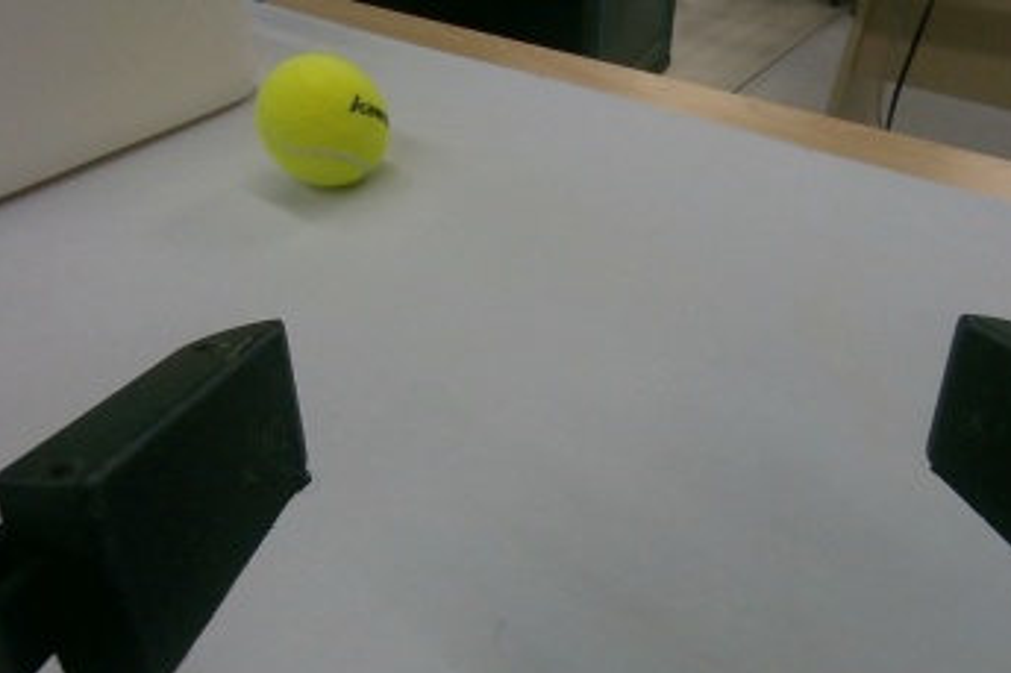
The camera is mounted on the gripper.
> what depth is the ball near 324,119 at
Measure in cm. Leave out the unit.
31.4
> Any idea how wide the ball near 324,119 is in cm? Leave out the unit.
6.3
